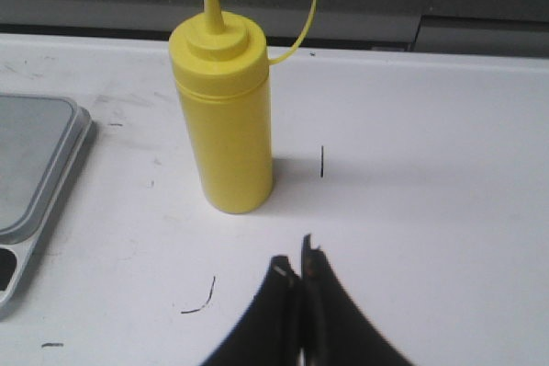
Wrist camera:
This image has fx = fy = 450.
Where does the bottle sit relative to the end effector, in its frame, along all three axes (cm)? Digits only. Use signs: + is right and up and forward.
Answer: (-4.5, 3.4, 17.1)
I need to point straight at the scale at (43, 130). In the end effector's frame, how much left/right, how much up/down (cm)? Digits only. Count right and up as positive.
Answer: (-21.9, -3.9)
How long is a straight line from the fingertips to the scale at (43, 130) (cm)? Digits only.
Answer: 35.7
